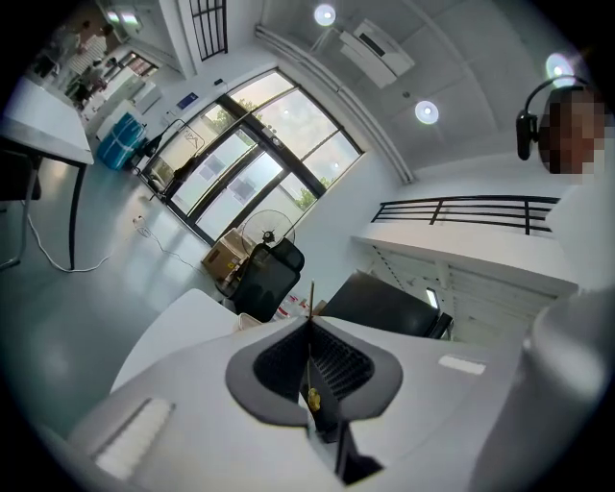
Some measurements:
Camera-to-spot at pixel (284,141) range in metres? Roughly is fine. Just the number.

2.9

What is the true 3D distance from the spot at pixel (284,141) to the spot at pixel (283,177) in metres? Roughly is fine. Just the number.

0.9

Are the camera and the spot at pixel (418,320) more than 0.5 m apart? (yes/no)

no

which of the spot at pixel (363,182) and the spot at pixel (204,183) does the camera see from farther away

spot at pixel (363,182)

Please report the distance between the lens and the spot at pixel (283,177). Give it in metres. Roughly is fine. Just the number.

3.1

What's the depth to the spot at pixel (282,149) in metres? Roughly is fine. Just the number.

2.9

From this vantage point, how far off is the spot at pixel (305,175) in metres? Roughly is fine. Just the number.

3.1

